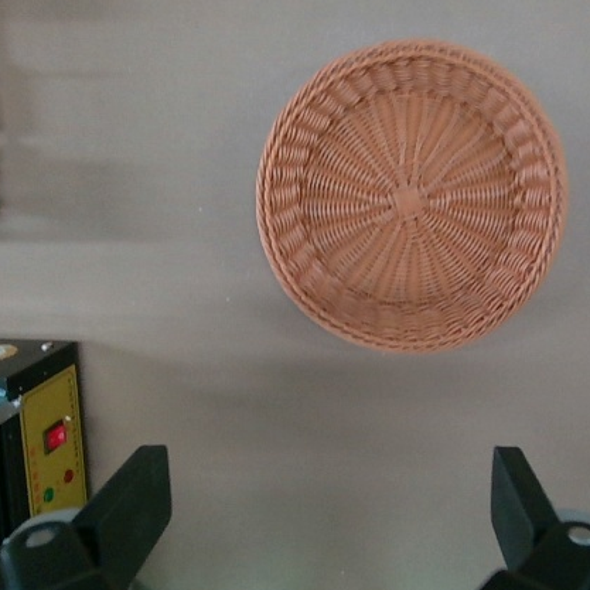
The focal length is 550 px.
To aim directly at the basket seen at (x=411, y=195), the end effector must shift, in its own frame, up.
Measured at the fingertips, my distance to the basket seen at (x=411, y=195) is 0.420 m.
